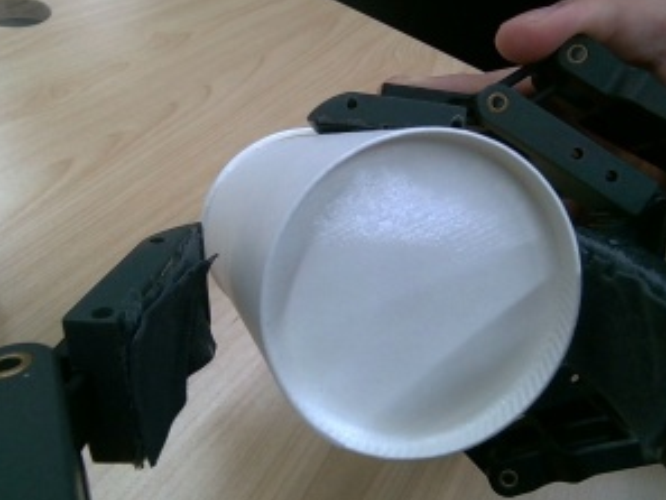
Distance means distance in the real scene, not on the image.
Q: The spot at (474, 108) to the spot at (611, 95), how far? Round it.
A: Around 3 cm, point to point.
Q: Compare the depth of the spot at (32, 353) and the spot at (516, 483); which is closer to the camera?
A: Should be the spot at (32, 353).
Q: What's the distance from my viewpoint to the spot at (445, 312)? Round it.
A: About 8 cm from the camera.
